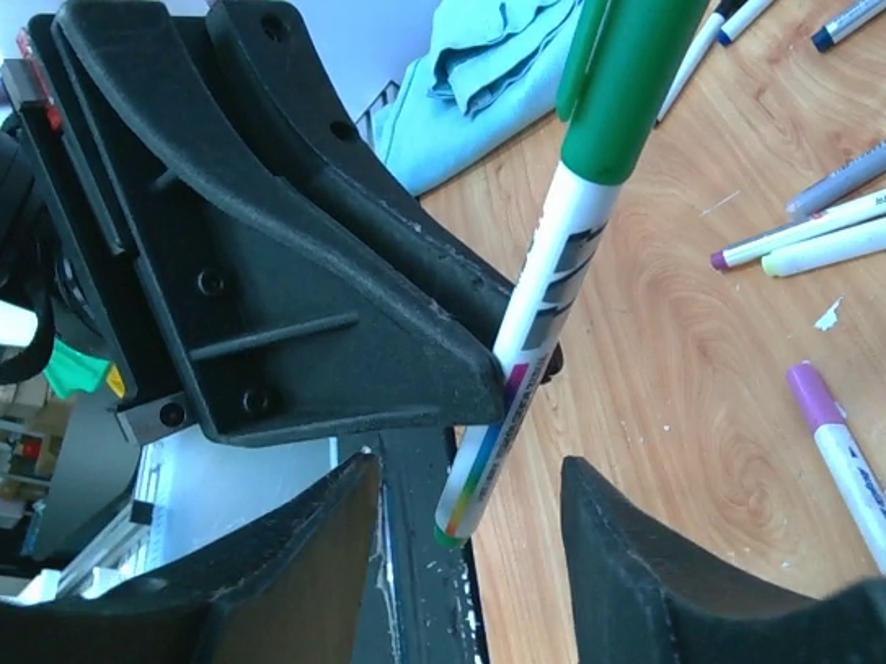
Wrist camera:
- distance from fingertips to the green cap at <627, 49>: 3.8 in
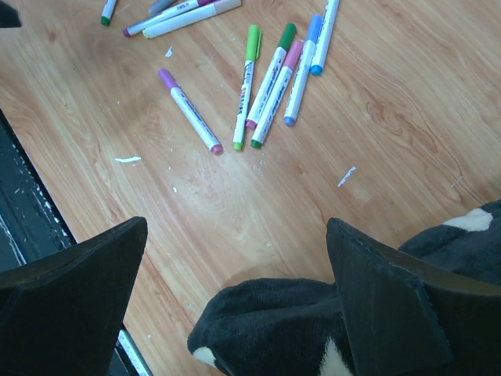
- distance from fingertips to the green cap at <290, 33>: 10.5 in
